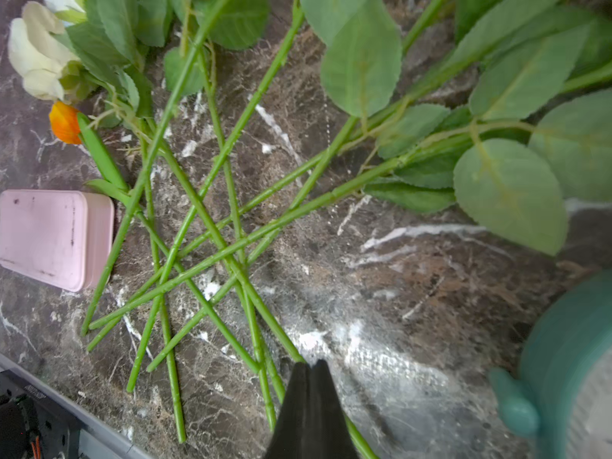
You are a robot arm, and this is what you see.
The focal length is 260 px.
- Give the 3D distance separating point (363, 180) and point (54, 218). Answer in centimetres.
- 30.9 cm.
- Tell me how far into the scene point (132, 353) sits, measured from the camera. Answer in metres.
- 0.247 m.
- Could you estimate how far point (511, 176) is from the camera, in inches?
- 4.4 in.
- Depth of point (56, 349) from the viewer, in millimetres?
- 310 mm.
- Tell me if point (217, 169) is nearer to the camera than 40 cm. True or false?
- True.
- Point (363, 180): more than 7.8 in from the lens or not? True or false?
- False.
